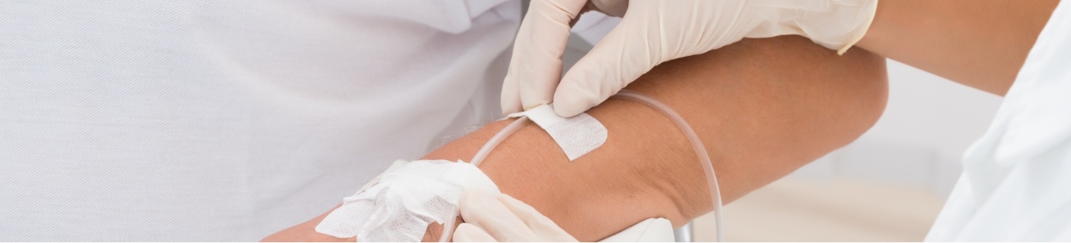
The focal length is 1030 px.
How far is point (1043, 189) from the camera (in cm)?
34.6
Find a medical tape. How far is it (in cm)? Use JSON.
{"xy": [568, 130], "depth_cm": 53.7}
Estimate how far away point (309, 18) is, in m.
0.533
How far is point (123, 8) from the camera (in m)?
0.478
